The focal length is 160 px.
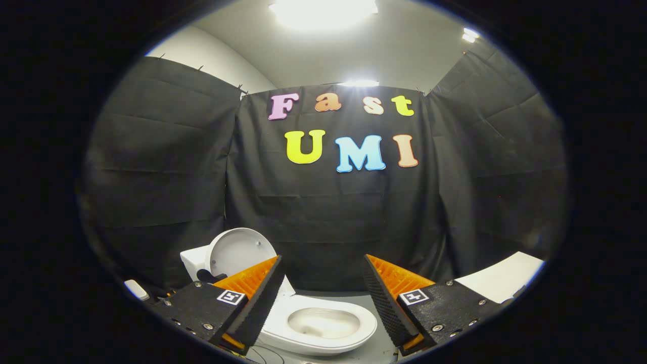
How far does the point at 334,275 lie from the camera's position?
1.097 meters

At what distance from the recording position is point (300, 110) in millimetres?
1345

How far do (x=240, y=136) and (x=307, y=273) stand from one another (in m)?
1.453

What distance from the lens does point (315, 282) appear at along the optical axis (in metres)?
1.103

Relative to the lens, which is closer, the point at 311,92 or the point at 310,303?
the point at 310,303

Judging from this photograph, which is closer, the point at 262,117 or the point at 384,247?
the point at 384,247

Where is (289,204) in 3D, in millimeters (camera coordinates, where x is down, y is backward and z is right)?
(172, -1187, -290)

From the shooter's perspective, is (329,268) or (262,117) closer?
(329,268)

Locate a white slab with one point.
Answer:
(500, 278)

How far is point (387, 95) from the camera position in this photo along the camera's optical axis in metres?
1.279

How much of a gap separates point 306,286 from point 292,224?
2.138 ft

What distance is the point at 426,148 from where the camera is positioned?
112.8 cm

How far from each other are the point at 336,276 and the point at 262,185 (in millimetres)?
1021

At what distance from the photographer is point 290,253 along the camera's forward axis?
1.139 meters

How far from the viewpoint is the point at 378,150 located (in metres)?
1.193

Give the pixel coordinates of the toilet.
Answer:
(323, 328)

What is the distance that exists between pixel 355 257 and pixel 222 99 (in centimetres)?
194.2

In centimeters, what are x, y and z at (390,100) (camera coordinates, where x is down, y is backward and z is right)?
(-91.6, -126.6, 59.2)

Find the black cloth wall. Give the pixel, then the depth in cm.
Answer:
[328,227], 114.3 cm

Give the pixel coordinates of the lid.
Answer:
(237, 251)

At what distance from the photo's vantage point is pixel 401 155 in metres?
1.161

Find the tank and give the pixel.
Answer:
[194, 262]
